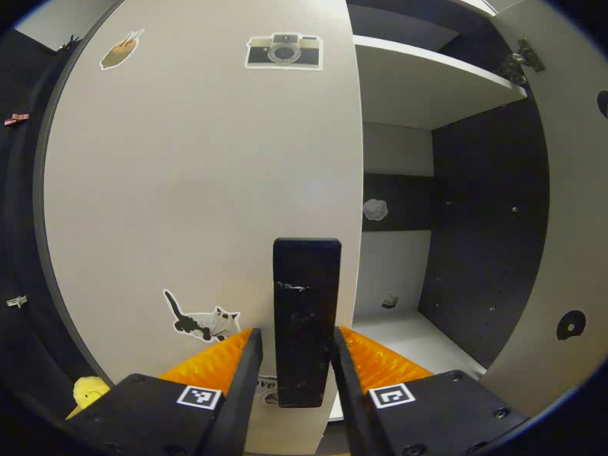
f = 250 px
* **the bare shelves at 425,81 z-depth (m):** 0.206
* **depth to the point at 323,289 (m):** 0.106
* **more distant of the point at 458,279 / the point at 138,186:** point at 458,279
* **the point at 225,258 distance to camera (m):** 0.137
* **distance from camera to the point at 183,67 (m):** 0.111
